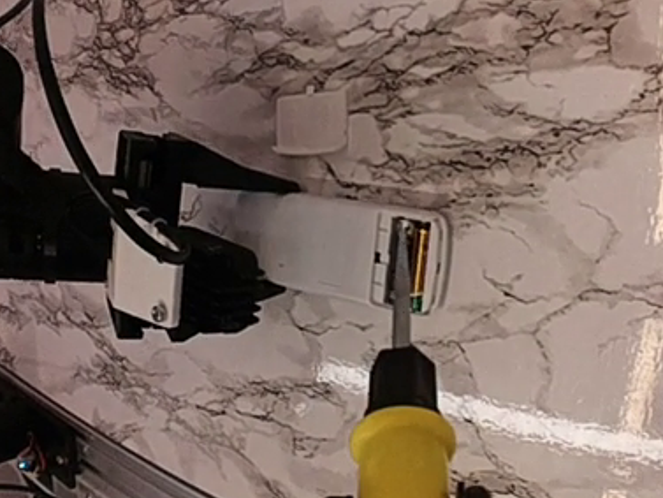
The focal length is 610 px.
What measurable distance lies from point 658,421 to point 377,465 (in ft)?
0.717

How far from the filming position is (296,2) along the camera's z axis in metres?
0.345

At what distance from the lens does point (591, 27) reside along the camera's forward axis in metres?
0.250

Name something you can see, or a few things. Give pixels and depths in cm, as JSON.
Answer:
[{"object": "remote", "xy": [342, 249], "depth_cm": 31.9}, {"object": "yellow-handled screwdriver", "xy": [403, 444], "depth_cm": 9.6}]

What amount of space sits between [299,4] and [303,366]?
0.218 meters

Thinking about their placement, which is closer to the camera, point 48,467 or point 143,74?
point 143,74

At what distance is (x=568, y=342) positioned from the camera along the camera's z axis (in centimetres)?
27.3

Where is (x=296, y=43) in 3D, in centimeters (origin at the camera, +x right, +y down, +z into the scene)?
(-2.2, -12.2, 34.7)

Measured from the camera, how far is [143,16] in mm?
428

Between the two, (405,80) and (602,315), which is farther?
(405,80)

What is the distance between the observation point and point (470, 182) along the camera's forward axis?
0.294 m

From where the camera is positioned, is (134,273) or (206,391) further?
(206,391)

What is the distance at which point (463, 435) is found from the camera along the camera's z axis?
30.9 centimetres

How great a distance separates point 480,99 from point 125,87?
0.288 metres

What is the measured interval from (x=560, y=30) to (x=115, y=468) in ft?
1.622

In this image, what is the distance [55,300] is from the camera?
0.533 m

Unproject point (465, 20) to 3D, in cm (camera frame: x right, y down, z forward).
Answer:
(6.7, -11.5, 28.6)

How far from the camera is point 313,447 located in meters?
0.367
